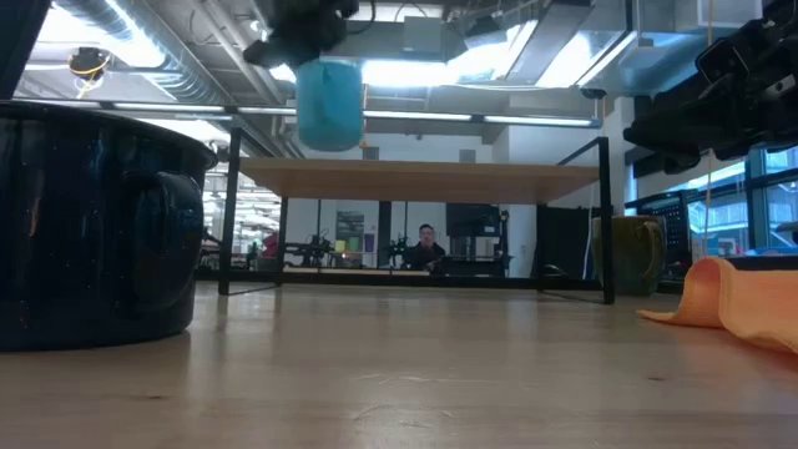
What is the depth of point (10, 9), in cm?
39.9
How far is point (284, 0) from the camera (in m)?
0.522
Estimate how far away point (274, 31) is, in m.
0.540
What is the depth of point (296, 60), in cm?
52.9
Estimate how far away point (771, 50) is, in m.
0.305
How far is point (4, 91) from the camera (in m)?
0.403
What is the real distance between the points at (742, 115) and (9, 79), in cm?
67.8
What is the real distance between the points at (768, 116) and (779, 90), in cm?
5.1
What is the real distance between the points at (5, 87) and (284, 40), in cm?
29.7
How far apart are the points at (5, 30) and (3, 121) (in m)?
0.093
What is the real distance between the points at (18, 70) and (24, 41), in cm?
3.0
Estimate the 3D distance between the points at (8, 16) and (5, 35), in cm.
1.9
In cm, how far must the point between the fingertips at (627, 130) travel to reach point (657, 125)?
2.5
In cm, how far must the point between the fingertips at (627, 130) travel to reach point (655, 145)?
3.3
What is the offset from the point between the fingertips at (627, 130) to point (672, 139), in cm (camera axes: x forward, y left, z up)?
-2.0, -2.9, -1.2
